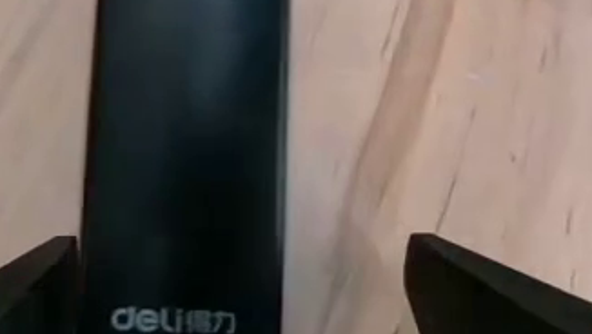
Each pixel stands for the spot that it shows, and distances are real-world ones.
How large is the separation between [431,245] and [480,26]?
7.1 cm

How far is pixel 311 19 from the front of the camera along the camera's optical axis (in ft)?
0.478

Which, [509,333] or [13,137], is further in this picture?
[13,137]

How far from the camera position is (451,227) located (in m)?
0.132

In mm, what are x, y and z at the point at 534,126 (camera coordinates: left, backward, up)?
(-53, -144, 9)

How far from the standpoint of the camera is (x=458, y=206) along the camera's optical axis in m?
0.134

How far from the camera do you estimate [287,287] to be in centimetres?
12.2

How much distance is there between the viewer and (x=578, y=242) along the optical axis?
135 millimetres

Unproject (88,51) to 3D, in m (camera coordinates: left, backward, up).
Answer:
(0.049, -0.133, 0.027)

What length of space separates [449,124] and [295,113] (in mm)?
35

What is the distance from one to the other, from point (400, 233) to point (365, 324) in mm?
21

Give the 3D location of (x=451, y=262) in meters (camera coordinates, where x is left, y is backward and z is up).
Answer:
(-0.024, -0.097, -0.015)

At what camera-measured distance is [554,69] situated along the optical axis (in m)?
0.150

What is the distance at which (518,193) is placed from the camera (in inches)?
5.41

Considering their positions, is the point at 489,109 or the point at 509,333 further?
the point at 489,109

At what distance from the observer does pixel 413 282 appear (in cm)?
10.9

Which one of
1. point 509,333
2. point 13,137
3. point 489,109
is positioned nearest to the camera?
point 509,333

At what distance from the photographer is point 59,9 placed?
5.34 inches

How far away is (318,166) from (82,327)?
0.062 m

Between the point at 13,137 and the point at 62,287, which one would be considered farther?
the point at 13,137

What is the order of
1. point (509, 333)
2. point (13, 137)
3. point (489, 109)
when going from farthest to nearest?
point (489, 109) → point (13, 137) → point (509, 333)

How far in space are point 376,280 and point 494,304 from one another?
41 millimetres

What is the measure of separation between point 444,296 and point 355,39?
70 mm
